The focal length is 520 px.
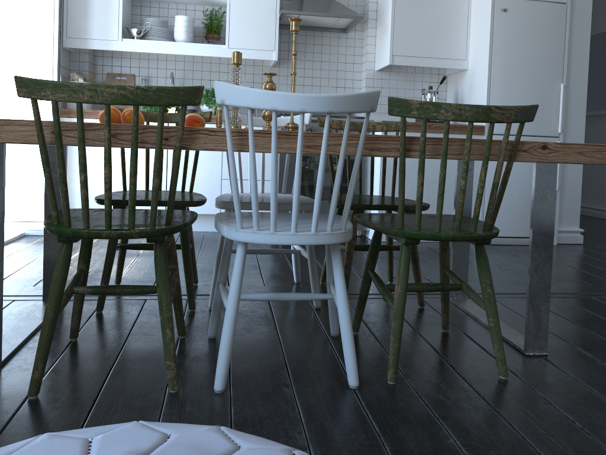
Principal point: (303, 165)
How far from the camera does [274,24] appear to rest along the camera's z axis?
13.2 ft

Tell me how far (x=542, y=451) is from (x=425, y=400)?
1.02ft

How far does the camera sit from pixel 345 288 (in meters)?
1.51

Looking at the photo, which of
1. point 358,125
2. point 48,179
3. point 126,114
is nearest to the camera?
point 48,179

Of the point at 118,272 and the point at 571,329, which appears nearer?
the point at 571,329

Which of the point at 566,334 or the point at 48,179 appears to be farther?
the point at 566,334

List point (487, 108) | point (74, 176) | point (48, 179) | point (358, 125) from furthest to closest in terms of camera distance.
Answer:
point (74, 176), point (358, 125), point (487, 108), point (48, 179)

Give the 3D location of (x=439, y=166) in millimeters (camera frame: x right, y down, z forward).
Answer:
(992, 11, 3788)

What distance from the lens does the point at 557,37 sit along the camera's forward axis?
387 centimetres

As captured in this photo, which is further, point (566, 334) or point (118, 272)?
point (118, 272)

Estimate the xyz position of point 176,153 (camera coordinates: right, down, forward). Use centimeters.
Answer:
(-34, -3, 140)

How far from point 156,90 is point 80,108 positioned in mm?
190

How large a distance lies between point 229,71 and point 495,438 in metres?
3.60

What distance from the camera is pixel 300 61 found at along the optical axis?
4.45m

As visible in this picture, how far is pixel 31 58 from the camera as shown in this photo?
12268 mm

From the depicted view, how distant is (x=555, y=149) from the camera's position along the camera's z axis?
158 centimetres

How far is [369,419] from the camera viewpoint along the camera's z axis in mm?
1321

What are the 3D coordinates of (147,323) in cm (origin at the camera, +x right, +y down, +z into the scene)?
(-58, 59, 193)

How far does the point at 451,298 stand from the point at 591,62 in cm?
482

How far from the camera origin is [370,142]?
4.91 ft

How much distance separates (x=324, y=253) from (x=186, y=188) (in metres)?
1.20

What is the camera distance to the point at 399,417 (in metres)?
1.32

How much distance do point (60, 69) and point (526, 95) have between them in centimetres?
343
